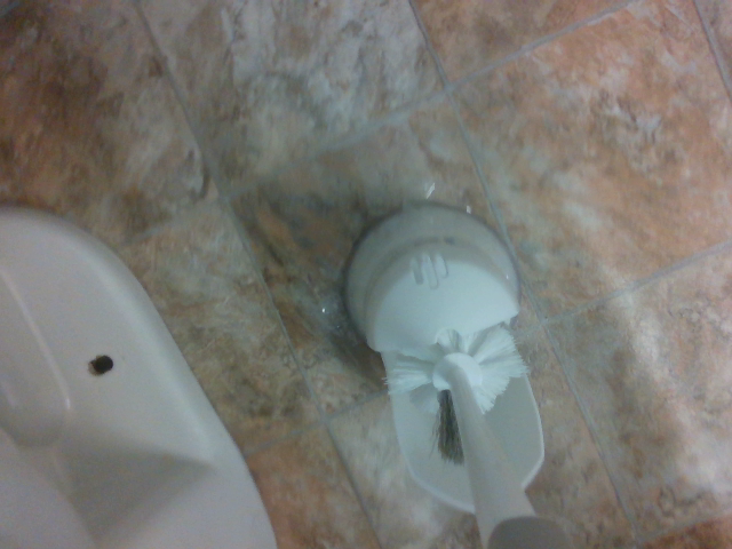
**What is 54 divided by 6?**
54 divided by 6 is 9.

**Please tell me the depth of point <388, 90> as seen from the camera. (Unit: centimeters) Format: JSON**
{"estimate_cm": 54.9}

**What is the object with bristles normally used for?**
It is normally used for scrubbing a toilet bowl clean.

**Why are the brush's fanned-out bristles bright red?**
They aren't red; they're white.

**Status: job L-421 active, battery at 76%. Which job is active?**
The active job is L-421.

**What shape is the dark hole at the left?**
Round

